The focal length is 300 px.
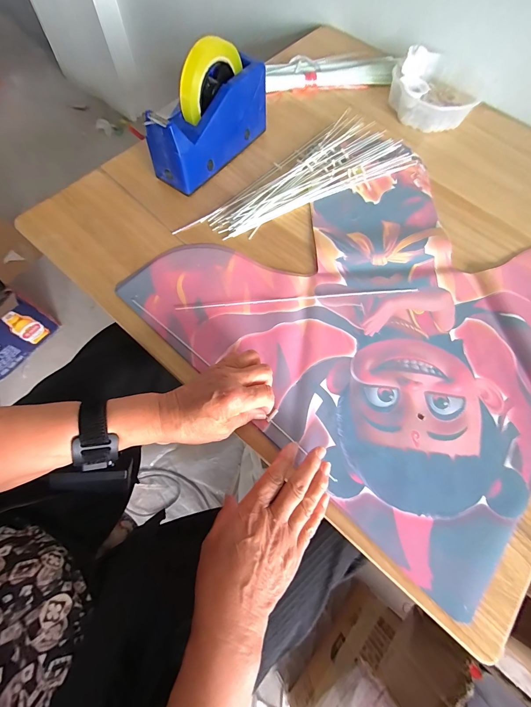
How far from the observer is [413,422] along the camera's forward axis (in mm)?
350

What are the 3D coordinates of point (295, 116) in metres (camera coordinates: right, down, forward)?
(0.054, -0.433, 0.543)

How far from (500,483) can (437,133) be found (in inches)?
22.96

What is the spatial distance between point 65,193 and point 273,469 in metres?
0.497

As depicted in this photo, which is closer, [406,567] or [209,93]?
[406,567]

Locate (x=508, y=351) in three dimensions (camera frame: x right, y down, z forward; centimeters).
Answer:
(31.7, -0.2, 38.8)

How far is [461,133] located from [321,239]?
1.218 feet

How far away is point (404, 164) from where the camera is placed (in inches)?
19.56

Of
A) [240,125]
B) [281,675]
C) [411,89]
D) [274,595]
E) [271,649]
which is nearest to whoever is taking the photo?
[274,595]

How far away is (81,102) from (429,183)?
148.2 cm

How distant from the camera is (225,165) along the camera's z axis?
482 millimetres

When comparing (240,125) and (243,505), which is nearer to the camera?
(243,505)

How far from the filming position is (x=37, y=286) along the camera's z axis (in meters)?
0.885

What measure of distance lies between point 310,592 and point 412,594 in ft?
0.332

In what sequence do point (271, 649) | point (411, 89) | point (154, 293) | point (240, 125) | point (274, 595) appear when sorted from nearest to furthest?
point (274, 595), point (271, 649), point (154, 293), point (240, 125), point (411, 89)

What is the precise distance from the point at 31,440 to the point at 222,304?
24.2cm

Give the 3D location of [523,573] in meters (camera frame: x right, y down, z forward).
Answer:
(0.264, 0.225, 0.305)

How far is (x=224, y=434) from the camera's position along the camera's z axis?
0.299 metres

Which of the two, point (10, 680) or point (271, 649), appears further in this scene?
point (271, 649)

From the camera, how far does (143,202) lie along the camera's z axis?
45.2 cm

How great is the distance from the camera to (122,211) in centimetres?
44.5

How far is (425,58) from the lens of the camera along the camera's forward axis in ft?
1.727

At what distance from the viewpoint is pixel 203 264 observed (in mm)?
415
